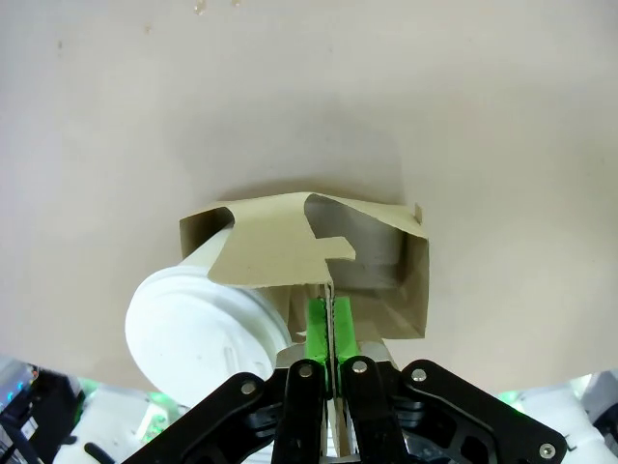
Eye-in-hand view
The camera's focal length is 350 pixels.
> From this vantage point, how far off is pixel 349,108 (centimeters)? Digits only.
28.5
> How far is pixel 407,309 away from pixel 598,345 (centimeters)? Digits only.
31.9
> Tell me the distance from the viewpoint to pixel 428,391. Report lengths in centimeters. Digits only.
9.1
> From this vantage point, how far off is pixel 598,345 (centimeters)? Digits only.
34.5
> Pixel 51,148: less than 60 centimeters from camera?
yes
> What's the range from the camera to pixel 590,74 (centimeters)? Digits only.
25.1
